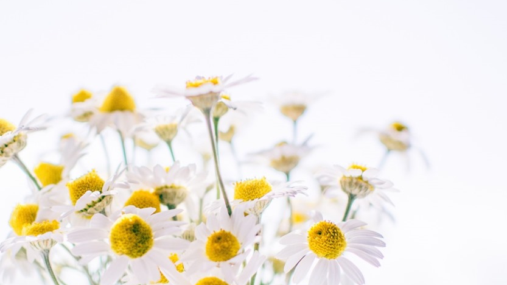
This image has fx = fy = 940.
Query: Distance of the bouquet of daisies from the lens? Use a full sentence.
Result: From the lens, the bouquet of daisies is about 30.0 cm away.
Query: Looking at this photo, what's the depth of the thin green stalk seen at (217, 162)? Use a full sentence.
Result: From where the picture was taken, the thin green stalk seen at (217, 162) is about 30.3 cm away.
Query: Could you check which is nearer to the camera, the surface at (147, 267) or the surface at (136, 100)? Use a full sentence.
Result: Measured from the camera, the closer of the surface at (147, 267) and the surface at (136, 100) is the surface at (147, 267).
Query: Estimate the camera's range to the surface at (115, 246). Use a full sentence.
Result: From the lens, the surface at (115, 246) is about 29.4 cm away.
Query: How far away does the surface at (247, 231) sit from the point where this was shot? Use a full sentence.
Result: The distance between the lens and the surface at (247, 231) is 28.9 cm.
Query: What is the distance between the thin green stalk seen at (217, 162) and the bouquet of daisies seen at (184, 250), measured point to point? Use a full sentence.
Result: The thin green stalk seen at (217, 162) and the bouquet of daisies seen at (184, 250) sit about 3.0 cm from each other.
